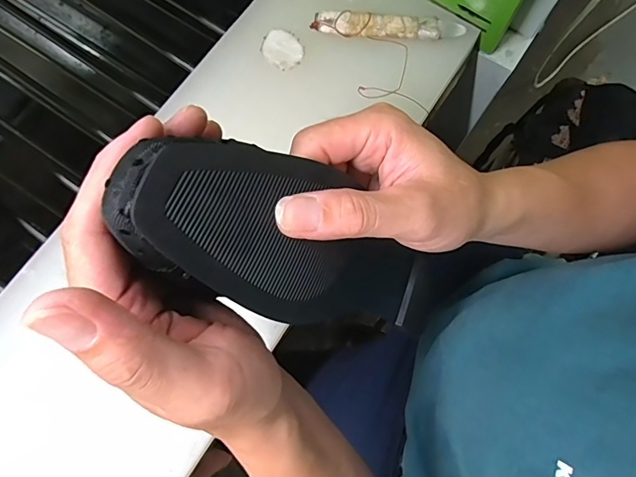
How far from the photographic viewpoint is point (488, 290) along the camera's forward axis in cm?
39.9

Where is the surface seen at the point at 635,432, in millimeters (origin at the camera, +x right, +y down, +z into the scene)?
(149, 90, 205)

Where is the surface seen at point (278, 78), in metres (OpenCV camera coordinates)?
(-0.042, -0.173, 0.464)

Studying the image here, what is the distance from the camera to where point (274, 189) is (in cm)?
20.4

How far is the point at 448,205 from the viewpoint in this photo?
219 mm

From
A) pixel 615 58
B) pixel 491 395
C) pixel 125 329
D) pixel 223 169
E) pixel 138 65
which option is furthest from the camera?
pixel 615 58

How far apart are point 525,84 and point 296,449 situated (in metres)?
1.289

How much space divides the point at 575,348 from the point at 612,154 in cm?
17.8

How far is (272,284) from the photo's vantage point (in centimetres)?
21.0

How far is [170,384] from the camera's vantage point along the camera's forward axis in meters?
0.164

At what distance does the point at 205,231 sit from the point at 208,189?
0.018m

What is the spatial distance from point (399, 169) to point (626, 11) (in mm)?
1464

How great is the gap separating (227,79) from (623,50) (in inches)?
51.10

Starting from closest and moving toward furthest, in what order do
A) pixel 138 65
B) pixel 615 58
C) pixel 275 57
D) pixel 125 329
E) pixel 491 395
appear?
pixel 125 329 → pixel 491 395 → pixel 275 57 → pixel 138 65 → pixel 615 58

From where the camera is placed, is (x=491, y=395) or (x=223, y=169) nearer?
(x=223, y=169)

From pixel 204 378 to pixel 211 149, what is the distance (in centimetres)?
8.9

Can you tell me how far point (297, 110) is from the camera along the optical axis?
0.472 m

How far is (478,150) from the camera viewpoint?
123.1cm

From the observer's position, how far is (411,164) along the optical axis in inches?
8.90

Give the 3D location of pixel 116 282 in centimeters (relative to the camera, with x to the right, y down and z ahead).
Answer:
(-7.9, 1.7, 18.3)

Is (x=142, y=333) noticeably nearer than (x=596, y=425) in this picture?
Yes

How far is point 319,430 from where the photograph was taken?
0.902ft

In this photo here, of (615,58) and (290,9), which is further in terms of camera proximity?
(615,58)
